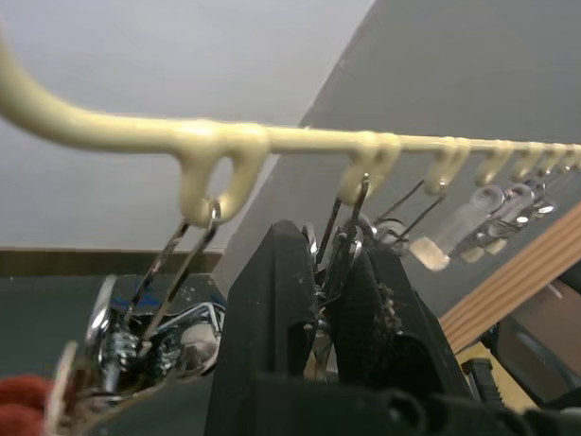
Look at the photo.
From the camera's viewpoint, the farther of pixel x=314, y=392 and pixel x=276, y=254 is pixel x=276, y=254.
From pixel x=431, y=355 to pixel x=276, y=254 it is 0.035 m.
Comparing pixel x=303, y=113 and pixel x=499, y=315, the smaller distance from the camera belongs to pixel x=499, y=315.
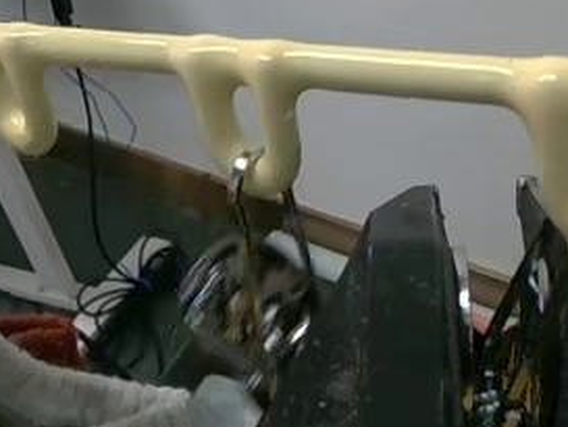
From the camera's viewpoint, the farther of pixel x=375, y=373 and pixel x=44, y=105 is pixel x=44, y=105.
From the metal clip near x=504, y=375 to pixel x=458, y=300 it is 0.010 m.
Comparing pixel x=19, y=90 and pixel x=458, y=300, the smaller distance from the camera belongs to pixel x=458, y=300.
